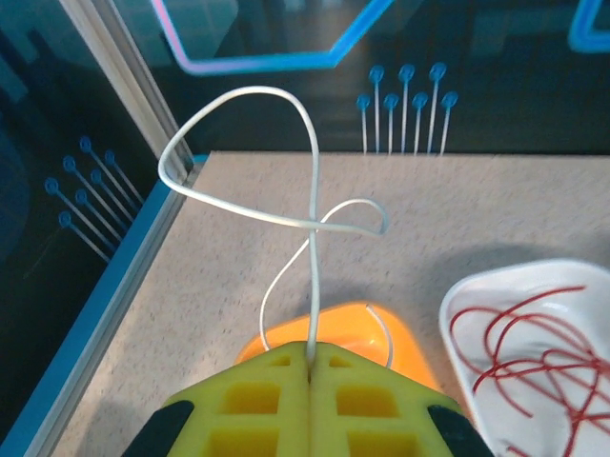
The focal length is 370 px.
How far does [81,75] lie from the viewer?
460 mm

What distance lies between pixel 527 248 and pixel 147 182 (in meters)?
0.543

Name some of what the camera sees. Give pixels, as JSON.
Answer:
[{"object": "orange tray", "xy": [277, 344]}]

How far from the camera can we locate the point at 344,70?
469 millimetres

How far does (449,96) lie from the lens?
46.6 centimetres

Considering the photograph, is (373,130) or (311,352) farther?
(373,130)

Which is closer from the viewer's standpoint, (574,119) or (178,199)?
(574,119)

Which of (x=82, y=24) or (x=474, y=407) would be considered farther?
(x=82, y=24)

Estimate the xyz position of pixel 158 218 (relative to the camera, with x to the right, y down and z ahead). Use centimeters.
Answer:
(-22.5, -1.5, 57.1)

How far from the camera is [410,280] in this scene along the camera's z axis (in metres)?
0.417

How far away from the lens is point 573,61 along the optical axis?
0.406 meters

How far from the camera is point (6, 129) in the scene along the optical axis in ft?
1.232

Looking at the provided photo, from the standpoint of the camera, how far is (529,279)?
34.5 cm

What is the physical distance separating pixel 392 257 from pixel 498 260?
11.7 centimetres

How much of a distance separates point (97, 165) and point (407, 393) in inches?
20.92

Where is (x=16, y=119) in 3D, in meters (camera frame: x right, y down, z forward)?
(-0.303, -0.114, 0.386)

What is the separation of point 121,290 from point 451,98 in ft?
1.618

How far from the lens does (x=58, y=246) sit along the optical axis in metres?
0.441
